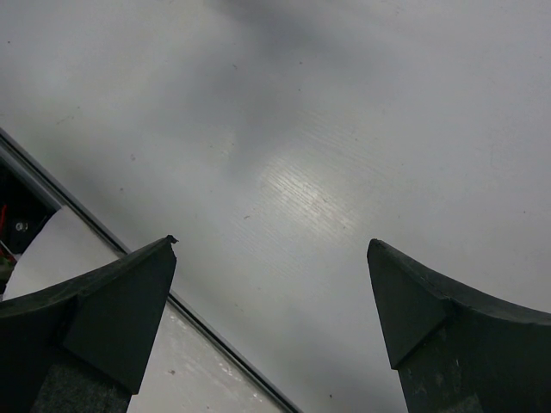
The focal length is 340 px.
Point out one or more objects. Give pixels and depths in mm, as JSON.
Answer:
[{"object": "bare white bench", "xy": [344, 129], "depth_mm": 342}]

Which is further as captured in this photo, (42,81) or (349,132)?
(42,81)

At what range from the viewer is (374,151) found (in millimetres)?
330

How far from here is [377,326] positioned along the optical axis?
298mm

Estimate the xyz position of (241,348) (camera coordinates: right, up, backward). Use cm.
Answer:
(-4.0, -13.9, -32.4)

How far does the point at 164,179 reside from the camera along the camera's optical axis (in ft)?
1.252

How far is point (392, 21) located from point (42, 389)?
15.80 inches

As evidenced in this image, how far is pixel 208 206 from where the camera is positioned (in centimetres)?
36.2

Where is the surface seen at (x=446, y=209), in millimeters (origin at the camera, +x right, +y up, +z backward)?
(147, -5, -303)

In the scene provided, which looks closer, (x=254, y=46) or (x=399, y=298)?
(x=399, y=298)

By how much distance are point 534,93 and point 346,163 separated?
0.589ft

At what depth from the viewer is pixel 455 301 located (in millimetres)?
80

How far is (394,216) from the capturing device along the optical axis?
0.313 meters

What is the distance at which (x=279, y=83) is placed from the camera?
0.370 m

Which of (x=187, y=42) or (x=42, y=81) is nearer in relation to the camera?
(x=187, y=42)

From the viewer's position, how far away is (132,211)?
384 mm

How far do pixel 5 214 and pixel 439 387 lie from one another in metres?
0.504

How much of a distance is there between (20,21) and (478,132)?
63.3cm
